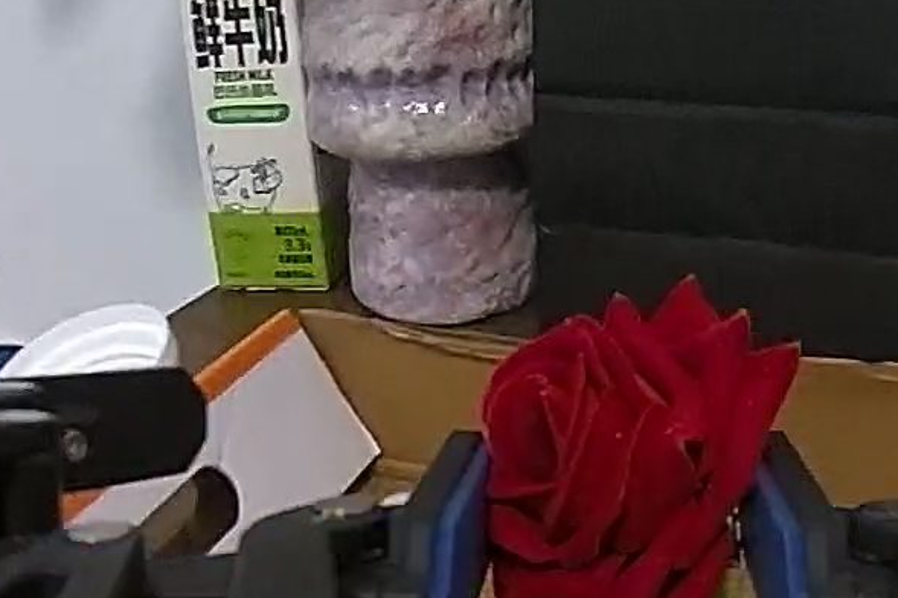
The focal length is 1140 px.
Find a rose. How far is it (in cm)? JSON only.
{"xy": [628, 427], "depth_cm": 12.7}
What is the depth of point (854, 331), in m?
0.513
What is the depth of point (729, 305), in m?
0.533
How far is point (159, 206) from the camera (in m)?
0.812
